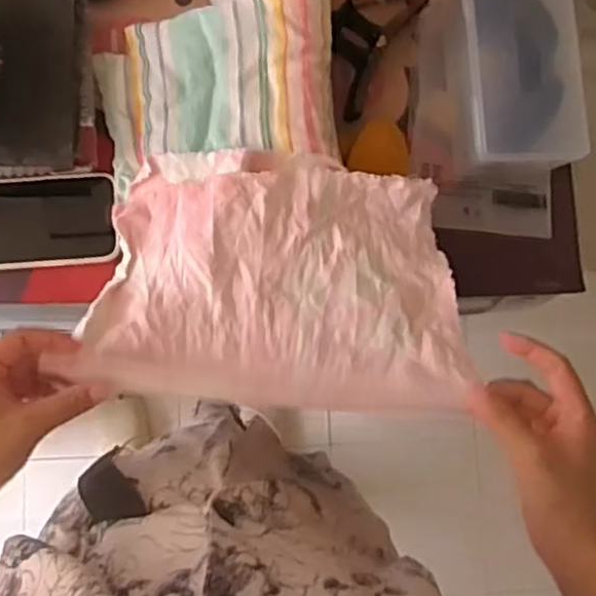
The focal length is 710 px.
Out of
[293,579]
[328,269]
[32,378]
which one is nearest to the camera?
[293,579]

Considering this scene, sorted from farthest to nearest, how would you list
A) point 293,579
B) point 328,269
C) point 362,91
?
point 362,91 → point 328,269 → point 293,579

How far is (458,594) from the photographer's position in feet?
4.492

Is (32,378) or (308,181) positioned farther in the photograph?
(308,181)

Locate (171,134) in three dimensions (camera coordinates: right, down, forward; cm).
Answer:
(-10.0, -12.9, 54.4)

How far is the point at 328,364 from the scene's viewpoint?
0.499 meters

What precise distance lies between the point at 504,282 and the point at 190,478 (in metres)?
0.338

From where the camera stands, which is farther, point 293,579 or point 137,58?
point 137,58

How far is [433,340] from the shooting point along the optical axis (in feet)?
1.642

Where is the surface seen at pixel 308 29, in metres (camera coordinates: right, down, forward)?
(0.008, -0.206, 0.528)

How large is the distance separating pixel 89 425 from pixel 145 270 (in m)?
0.838

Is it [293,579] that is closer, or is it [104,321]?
[293,579]

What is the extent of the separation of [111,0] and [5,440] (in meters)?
0.382

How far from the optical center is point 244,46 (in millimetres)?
529

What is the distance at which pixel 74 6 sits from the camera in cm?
54.4

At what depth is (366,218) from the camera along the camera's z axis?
21.08 inches

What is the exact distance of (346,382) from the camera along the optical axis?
19.28 inches

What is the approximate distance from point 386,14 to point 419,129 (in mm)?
106

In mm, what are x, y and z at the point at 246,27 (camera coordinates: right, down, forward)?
(-40, -207, 524)

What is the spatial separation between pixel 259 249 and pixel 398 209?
111 mm

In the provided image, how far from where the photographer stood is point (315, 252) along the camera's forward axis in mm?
518

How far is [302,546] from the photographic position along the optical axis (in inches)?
16.06

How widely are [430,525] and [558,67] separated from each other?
1014mm
